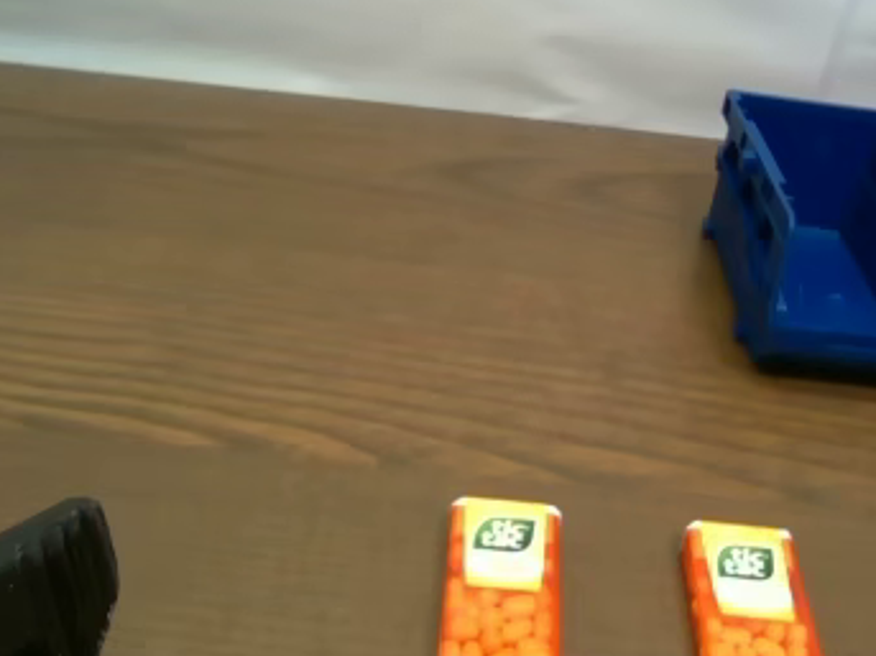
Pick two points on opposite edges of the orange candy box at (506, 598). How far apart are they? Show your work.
Real size ≈ 3.7 cm
Edges: (446, 594), (560, 603)
Size in pixels = √((560 − 446)² + (603 − 594)²) = 114 px
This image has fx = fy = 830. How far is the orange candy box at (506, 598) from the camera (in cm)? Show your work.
Distance = focal length × real size ÷ size in pixels = 830 × 3.7 ÷ 114 = 26.9 cm
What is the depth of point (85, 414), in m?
0.33
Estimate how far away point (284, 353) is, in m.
0.37
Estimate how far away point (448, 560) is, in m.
0.28
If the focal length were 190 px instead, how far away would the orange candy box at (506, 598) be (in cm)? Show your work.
Distance = focal length × real size ÷ size in pixels = 190 × 3.7 ÷ 114 = 6.2 cm
